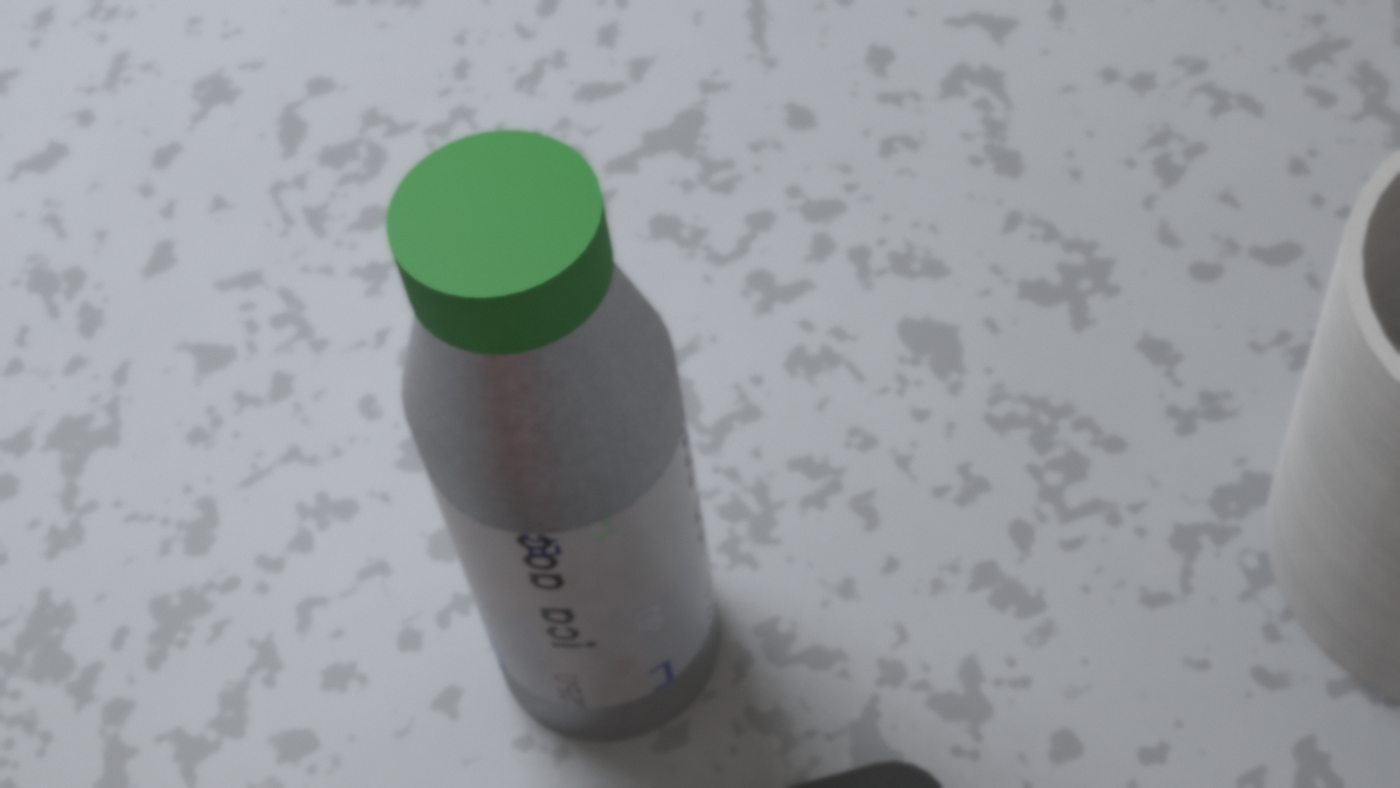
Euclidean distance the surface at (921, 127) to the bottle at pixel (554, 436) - 18.4 cm
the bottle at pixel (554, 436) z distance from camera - 27.8 cm
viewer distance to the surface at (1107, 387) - 39.0 cm
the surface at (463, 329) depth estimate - 26.3 cm
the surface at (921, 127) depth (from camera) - 43.4 cm
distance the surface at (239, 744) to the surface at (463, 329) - 13.5 cm
